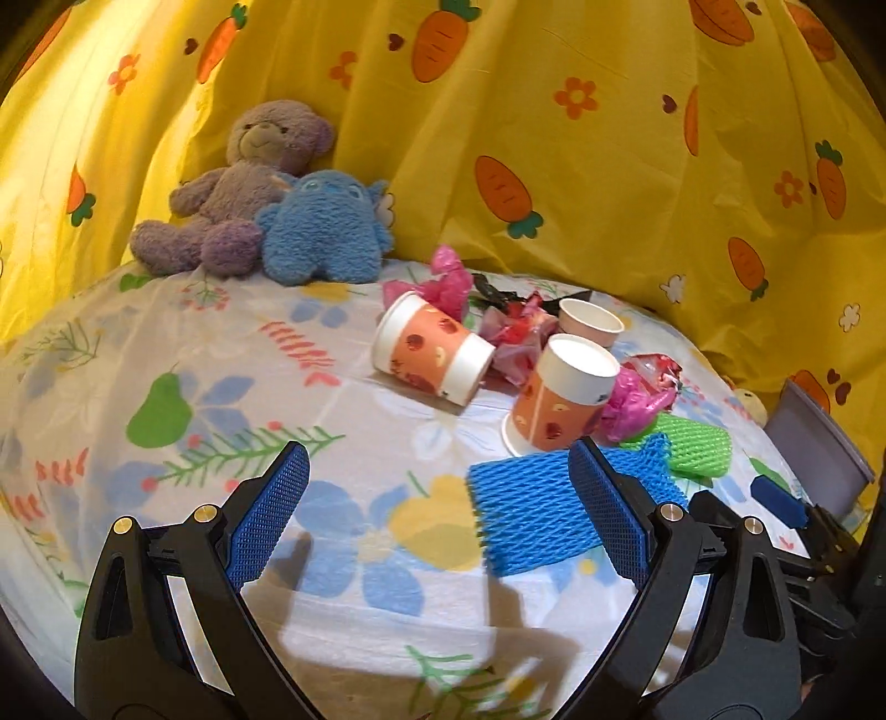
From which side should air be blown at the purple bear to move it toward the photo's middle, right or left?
Left.

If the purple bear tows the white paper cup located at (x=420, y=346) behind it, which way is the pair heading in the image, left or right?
Left.

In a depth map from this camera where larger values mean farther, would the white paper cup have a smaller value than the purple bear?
Yes.

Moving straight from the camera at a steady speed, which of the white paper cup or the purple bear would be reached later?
The purple bear.

